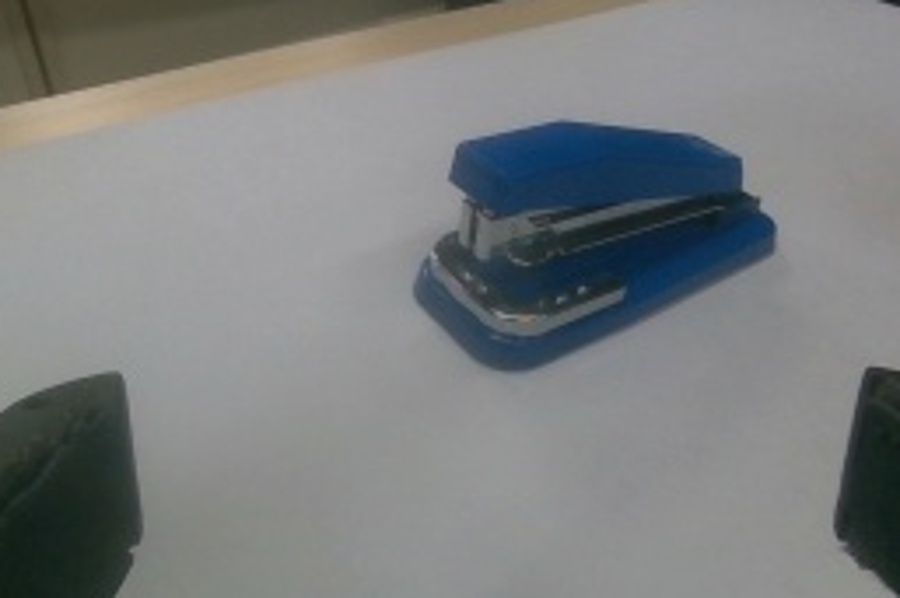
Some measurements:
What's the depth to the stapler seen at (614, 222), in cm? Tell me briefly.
The stapler seen at (614, 222) appears at a camera distance of 24.8 centimetres.

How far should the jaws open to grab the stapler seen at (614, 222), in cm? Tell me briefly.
To fit around the stapler seen at (614, 222), the fingers should spread 6.9 centimetres.

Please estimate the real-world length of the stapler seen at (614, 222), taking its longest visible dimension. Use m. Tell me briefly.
The longest measurement of the stapler seen at (614, 222) is around 0.116 metres.

